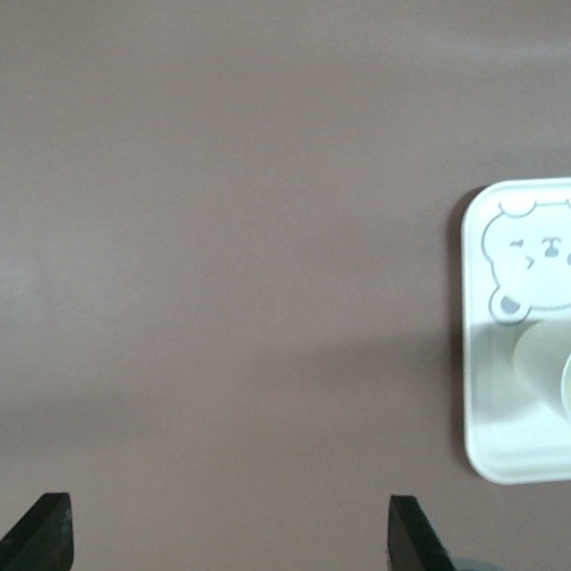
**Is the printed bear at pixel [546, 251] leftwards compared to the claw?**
No.

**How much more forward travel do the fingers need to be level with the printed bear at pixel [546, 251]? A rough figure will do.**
9 inches.

